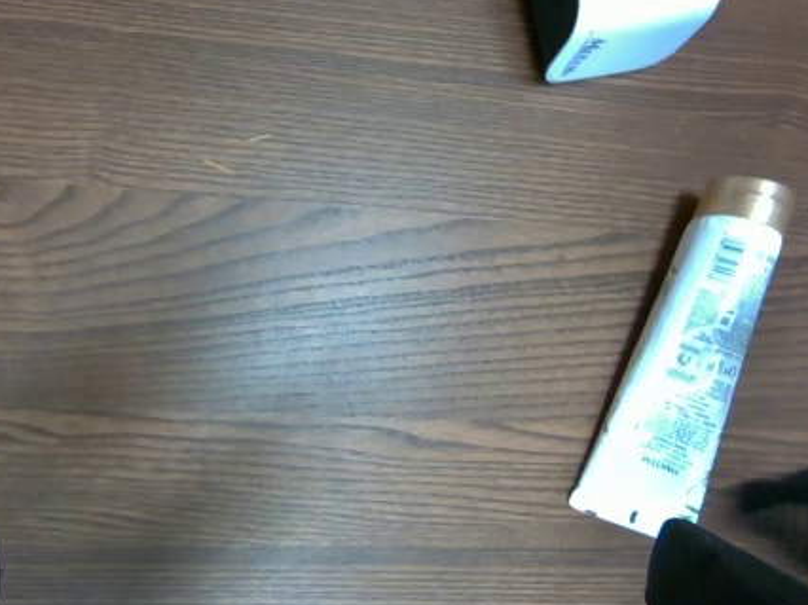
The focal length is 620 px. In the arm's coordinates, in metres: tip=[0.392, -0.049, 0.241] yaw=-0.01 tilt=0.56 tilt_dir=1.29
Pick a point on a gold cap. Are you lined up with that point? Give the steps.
Gold cap: at (755, 200)
Going straight down, the gripper lands at: (237, 432)
Error right in the picture ≈ 0.290 m
Error up in the picture ≈ 0.134 m
Picture right, in the arm's axes = (cos(yaw), sin(yaw)) = (cos(-0.01), sin(-0.01)) = (1.000, -0.010)
Picture up, in the arm's axes = (-sin(yaw), cos(yaw)) = (0.010, 1.000)
Move = error right · picture right + error up · picture up = 0.290 · (1.000, -0.010) + 0.134 · (0.010, 1.000) = (0.291, 0.131) m
Target = tip + move = (0.392, -0.049) + (0.291, 0.131) = (0.683, 0.082) m
Length of the move = √(0.291² + 0.131²) = 0.319 m
Lined up (within 0.02 m)? 0.319 ≥ 0.02, so no
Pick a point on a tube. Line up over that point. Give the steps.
Tube: at (642, 486)
Going straight down, the gripper lands at: (237, 432)
Error right in the picture ≈ 0.231 m
Error up in the picture ≈ -0.031 m
Picture right, in the arm's axes = (cos(yaw), sin(yaw)) = (cos(-0.01), sin(-0.01)) = (1.000, -0.010)
Picture up, in the arm's axes = (-sin(yaw), cos(yaw)) = (0.010, 1.000)
Move = error right · picture right + error up · picture up = 0.231 · (1.000, -0.010) + (-0.031) · (0.010, 1.000) = (0.231, -0.033) m
Target = tip + move = (0.392, -0.049) + (0.231, -0.033) = (0.623, -0.082) m
Length of the move = √(0.231² + (-0.033)²) = 0.233 m
Lined up before moving (within 0.02 m)? 0.233 ≥ 0.02, so no
